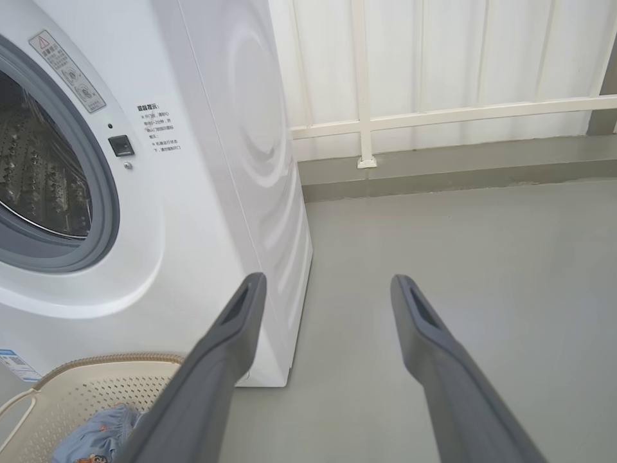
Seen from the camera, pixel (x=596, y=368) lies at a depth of 17.0 in.
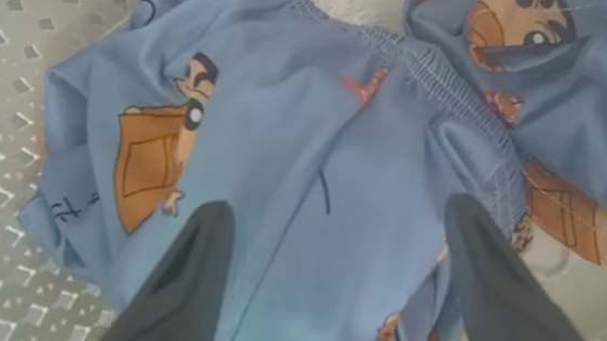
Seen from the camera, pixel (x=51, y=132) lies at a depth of 6.7 in.
